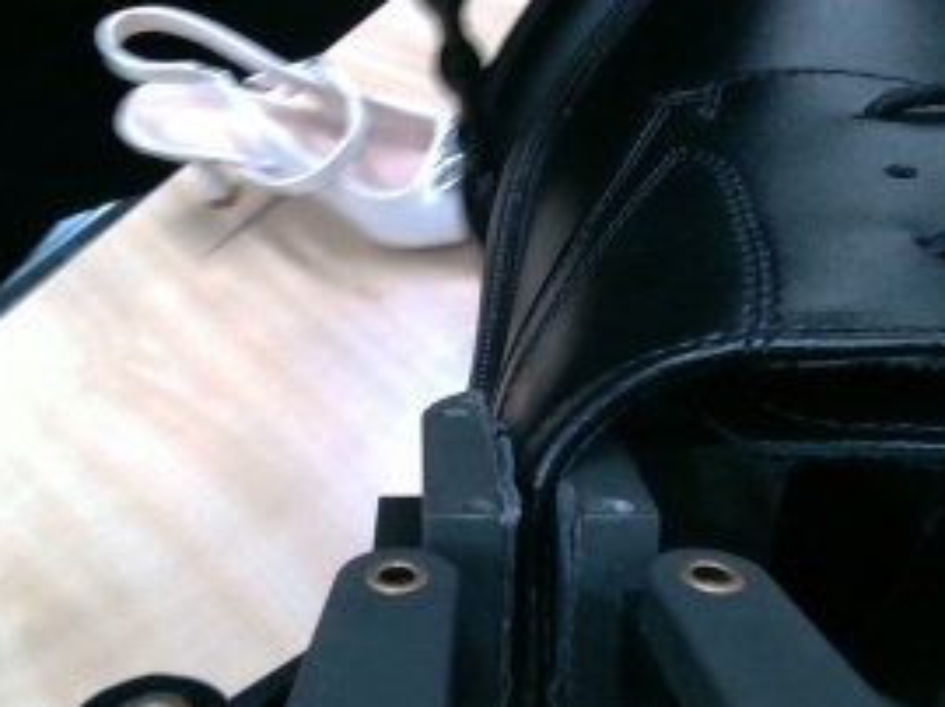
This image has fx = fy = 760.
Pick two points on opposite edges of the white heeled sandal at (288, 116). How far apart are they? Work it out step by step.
Actual size ≈ 7.1 cm
Endpoints: (261, 187), (310, 59)
Size in pixels = sqrt((310 - 261)^2 + (187 - 59)^2) = 137 px
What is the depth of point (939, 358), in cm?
8.4
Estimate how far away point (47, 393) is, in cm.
40.1
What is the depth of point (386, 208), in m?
0.365
